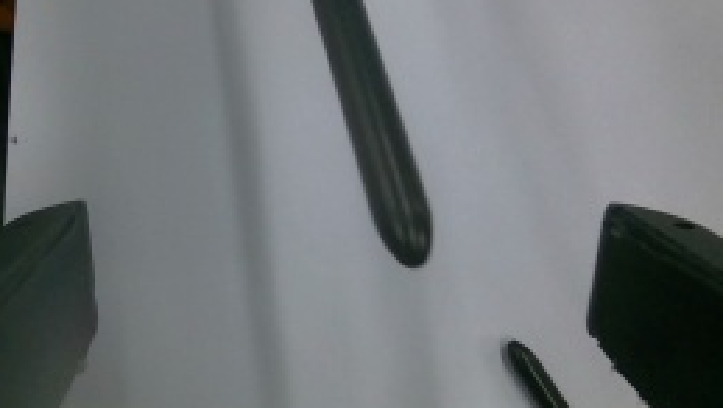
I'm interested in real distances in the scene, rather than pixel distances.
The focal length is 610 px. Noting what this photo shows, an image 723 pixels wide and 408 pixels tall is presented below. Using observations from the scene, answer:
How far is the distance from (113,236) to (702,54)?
190 millimetres

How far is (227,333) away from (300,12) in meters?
0.105

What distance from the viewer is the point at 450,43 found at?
19.7 centimetres

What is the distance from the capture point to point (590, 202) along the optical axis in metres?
0.190

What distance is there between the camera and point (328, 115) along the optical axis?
7.51 inches

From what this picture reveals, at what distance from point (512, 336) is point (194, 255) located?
0.317ft

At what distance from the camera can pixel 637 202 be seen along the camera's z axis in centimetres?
19.0

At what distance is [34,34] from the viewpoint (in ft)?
0.625

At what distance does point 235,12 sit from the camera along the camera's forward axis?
0.641 ft

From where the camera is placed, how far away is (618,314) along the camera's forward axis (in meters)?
0.095

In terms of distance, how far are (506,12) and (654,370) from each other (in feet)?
0.456

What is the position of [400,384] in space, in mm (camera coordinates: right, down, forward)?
(11, 52, 179)

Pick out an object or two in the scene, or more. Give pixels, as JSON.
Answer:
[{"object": "brush handle", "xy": [353, 54]}]

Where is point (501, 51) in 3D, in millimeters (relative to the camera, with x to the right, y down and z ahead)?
(43, -48, 197)

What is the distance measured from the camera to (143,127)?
0.187 meters
